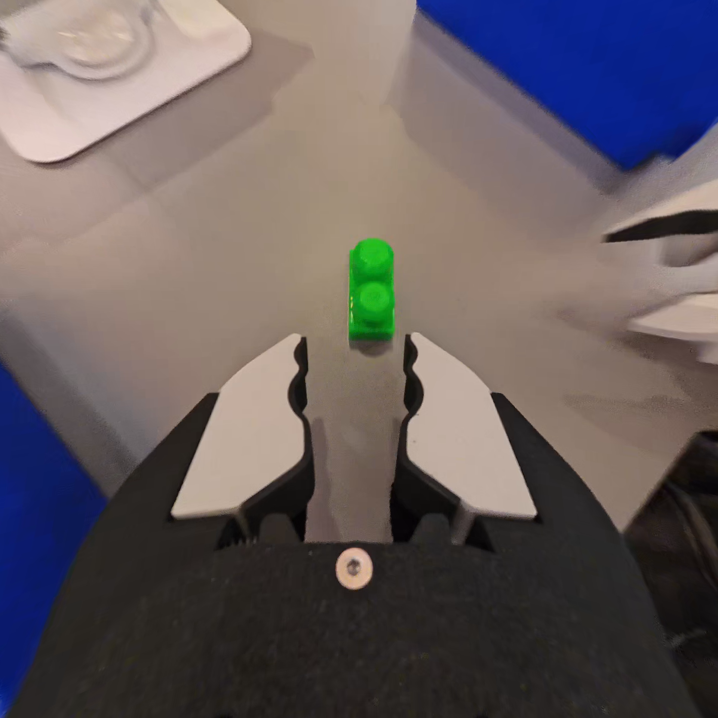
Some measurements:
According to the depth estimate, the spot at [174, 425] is 202 mm from the camera.
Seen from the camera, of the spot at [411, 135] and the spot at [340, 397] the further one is the spot at [411, 135].
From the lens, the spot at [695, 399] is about 220 mm away.
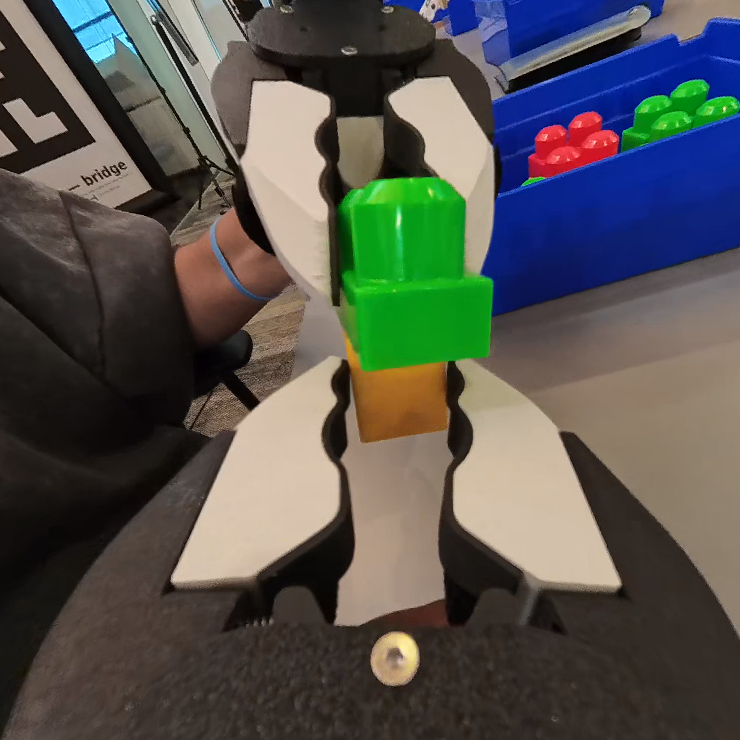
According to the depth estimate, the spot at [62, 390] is 314 mm from the camera.
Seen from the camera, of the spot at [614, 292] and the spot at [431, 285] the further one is the spot at [614, 292].
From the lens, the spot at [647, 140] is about 324 mm away.
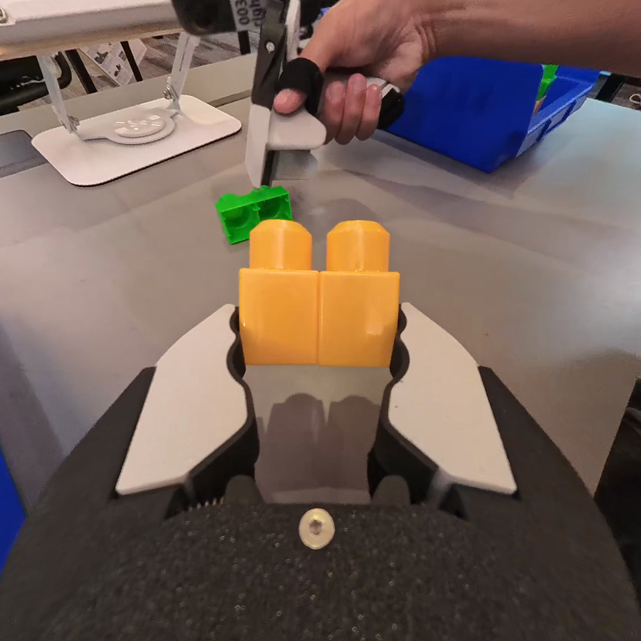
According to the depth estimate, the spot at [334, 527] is 49 mm from the camera.
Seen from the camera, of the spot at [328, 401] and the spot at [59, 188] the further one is the spot at [59, 188].
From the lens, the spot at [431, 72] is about 324 mm away.
